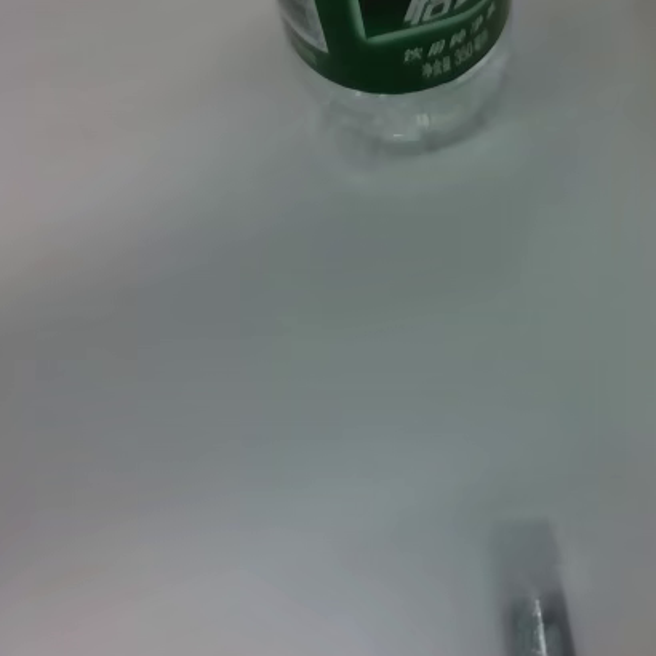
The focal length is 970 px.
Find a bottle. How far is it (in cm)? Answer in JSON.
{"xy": [397, 31], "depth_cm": 22.0}
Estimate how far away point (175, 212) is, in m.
0.263
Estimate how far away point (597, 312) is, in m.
0.247
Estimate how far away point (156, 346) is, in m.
0.249
